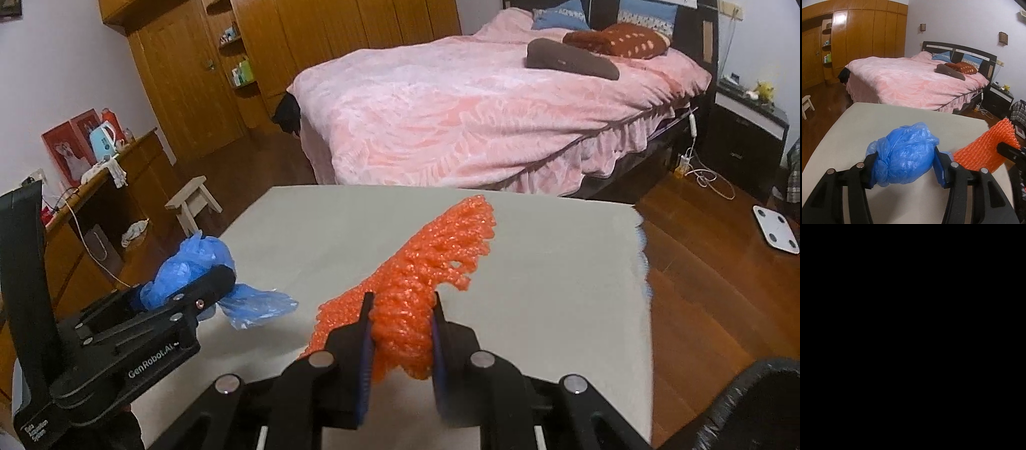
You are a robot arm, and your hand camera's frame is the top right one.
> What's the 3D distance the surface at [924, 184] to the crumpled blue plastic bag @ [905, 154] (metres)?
Close to 0.147 m.
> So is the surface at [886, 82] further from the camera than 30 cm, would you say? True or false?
true
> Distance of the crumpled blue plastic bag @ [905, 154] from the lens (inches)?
Maybe 3.3 in.
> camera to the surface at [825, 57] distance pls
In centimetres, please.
The surface at [825, 57] sits about 170.7 cm away.
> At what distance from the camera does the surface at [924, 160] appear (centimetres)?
I'd say 8.7 cm.
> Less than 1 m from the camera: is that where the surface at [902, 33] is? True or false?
false
